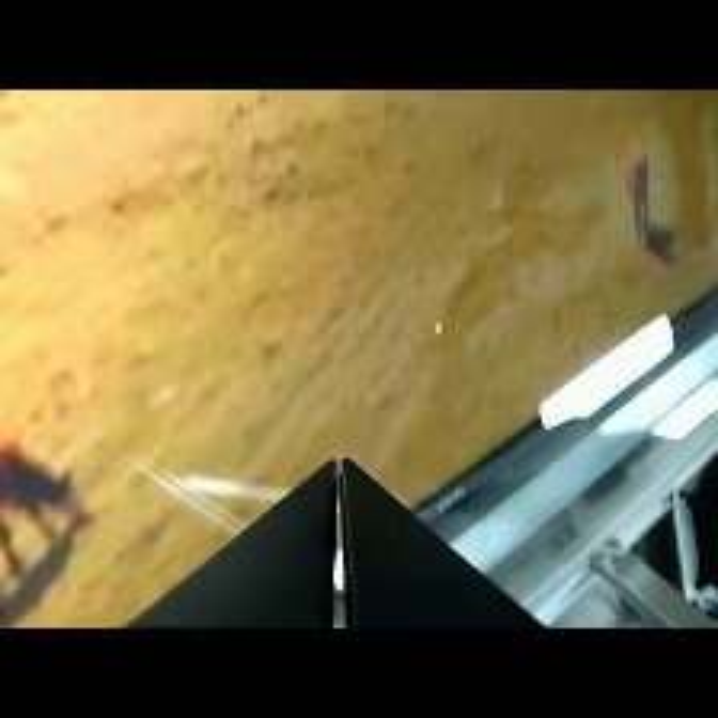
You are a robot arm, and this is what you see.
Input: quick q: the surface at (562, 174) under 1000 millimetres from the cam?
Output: Yep
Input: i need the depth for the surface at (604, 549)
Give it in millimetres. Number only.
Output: 659
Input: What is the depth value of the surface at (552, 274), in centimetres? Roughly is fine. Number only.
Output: 61
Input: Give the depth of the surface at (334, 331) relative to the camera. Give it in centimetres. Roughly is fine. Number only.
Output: 50
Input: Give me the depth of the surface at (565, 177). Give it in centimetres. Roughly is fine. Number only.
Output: 59
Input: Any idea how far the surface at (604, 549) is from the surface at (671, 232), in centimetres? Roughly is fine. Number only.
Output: 29
